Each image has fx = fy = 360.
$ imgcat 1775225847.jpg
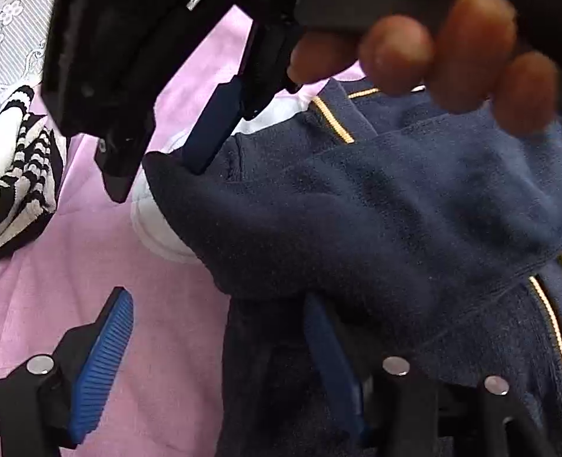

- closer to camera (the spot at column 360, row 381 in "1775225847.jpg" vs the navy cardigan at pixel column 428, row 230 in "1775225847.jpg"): The spot at column 360, row 381 in "1775225847.jpg".
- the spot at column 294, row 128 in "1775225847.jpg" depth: 9.2 inches.
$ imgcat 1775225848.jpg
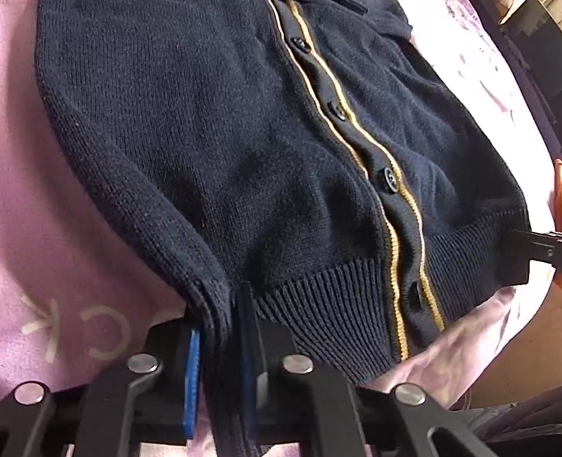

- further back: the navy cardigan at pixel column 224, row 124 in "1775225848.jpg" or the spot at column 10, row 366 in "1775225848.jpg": The navy cardigan at pixel column 224, row 124 in "1775225848.jpg".
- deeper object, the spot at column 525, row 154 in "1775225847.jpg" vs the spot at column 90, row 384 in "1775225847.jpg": The spot at column 525, row 154 in "1775225847.jpg".
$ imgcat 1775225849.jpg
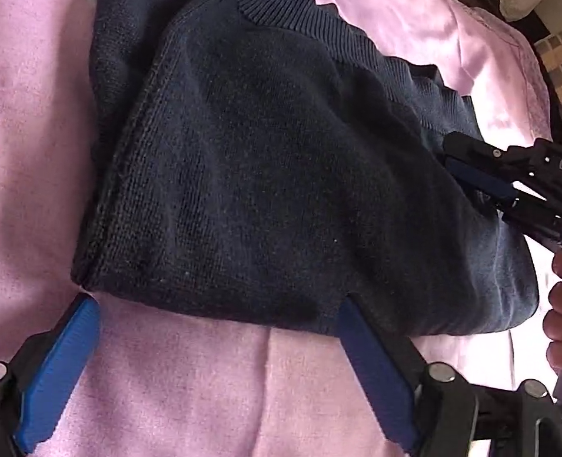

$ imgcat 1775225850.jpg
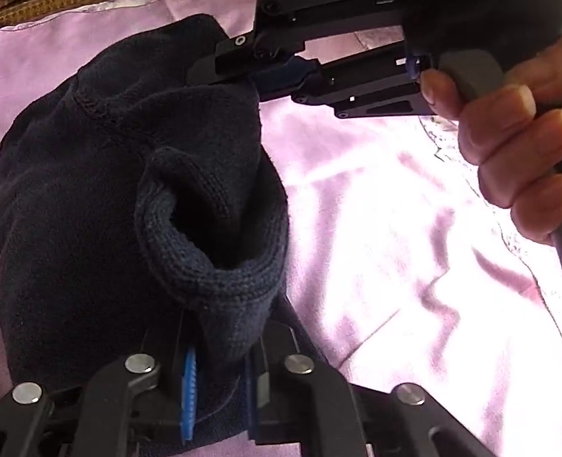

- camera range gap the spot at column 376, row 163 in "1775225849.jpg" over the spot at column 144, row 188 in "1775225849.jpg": 2.8 inches.
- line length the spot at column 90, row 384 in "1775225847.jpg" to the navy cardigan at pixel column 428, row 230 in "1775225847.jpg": 5.4 inches.
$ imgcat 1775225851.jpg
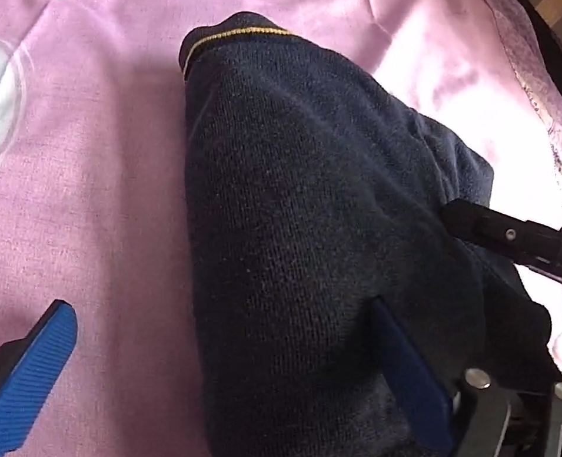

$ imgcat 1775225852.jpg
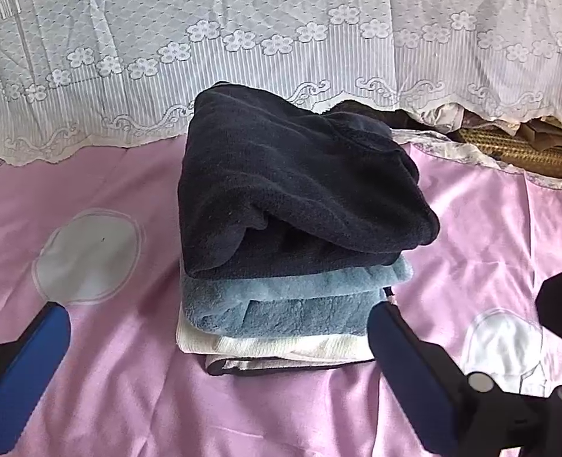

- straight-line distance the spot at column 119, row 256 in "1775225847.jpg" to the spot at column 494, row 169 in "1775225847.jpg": 9.0 inches.
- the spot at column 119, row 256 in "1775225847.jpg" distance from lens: 8.6 inches.
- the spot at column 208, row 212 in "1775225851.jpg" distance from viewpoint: 4.8 inches.
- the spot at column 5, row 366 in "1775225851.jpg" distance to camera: 2.5 inches.
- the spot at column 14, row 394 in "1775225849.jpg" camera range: 2.3 inches.
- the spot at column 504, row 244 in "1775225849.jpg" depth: 10.8 inches.
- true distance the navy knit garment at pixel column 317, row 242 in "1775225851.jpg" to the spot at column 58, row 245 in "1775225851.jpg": 3.9 inches.
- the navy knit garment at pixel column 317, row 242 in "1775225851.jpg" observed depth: 4.5 inches.
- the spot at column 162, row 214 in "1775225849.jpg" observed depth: 4.1 inches.
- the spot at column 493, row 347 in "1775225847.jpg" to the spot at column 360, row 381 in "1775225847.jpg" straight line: 3.2 inches.
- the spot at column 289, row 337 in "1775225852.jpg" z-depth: 11.6 inches.
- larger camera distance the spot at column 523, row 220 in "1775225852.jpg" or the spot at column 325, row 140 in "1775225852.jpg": The spot at column 523, row 220 in "1775225852.jpg".
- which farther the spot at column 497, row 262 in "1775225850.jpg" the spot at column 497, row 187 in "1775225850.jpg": The spot at column 497, row 262 in "1775225850.jpg".
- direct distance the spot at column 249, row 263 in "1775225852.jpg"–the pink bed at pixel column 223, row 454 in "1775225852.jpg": 7.7 inches.
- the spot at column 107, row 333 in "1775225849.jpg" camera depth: 4.1 inches.
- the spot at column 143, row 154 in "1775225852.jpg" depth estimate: 21.4 inches.
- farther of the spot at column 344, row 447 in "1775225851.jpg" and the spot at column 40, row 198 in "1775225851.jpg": The spot at column 40, row 198 in "1775225851.jpg".
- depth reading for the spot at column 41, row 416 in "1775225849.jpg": 2.4 inches.
